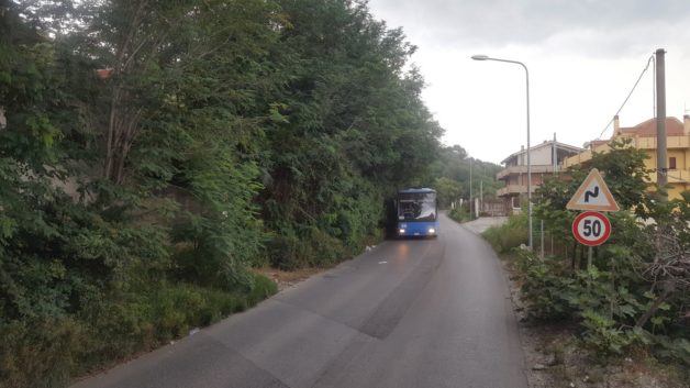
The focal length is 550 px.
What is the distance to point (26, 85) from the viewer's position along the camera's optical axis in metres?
6.06

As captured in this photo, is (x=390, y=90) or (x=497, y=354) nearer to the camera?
(x=497, y=354)

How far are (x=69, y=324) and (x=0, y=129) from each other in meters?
2.50

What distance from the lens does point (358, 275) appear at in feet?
57.8

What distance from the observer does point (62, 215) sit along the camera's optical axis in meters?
7.75

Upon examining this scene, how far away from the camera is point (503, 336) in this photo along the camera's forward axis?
9312 mm

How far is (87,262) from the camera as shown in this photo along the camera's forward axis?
802cm

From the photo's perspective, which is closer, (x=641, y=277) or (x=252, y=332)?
(x=641, y=277)

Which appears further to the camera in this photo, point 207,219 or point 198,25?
point 207,219

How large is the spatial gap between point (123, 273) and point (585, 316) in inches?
263

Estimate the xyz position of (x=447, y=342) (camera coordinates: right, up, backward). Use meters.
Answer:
(1.64, -2.37, -8.85)

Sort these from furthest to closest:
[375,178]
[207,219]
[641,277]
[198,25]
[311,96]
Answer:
[375,178] > [311,96] > [207,219] > [198,25] > [641,277]

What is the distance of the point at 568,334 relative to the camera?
8953 millimetres

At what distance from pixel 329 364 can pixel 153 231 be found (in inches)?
141

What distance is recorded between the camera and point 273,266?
17.8 meters

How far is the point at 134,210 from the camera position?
9.14 meters

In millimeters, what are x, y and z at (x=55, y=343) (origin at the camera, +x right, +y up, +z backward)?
(-3479, -1795, -6668)

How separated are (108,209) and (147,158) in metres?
1.07

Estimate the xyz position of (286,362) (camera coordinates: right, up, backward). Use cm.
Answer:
(-82, -236, -778)

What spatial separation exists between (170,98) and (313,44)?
453 inches

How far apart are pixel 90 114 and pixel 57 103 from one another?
4.44 feet

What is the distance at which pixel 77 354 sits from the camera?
707 cm

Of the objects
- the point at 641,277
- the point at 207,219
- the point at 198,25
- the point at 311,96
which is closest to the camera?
the point at 641,277
